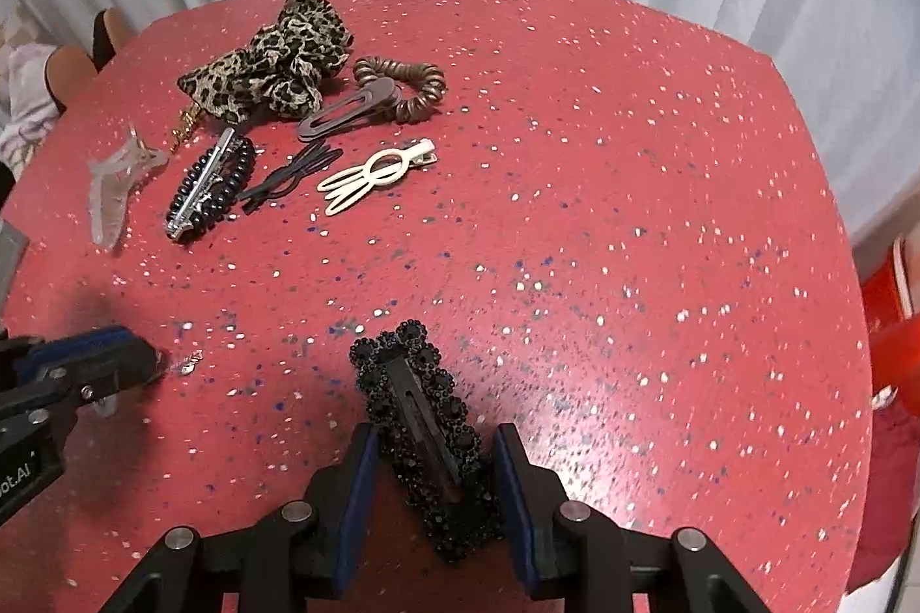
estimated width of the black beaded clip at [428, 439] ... 1.0 inches
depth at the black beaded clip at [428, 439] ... 4.6 inches
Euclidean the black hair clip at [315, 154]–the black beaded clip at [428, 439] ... 5.6 inches
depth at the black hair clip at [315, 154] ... 6.8 inches
